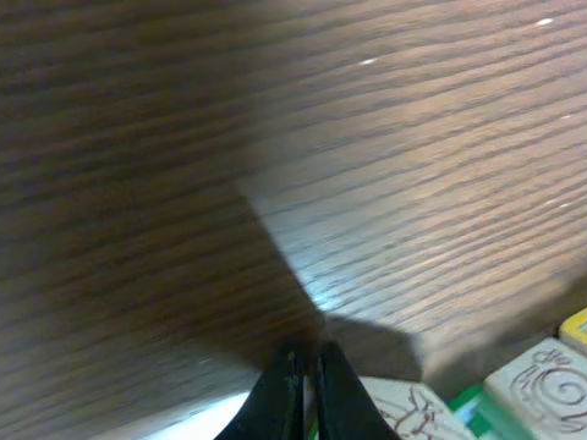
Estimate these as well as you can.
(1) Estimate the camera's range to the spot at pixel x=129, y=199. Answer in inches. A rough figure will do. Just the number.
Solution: 3
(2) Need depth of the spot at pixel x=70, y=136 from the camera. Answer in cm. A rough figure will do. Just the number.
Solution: 7
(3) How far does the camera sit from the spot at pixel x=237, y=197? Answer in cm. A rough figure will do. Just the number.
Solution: 8
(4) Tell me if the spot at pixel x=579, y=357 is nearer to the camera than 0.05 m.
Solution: No.
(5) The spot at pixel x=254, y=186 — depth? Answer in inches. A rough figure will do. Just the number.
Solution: 3
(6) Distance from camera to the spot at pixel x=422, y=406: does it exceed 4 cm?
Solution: Yes.
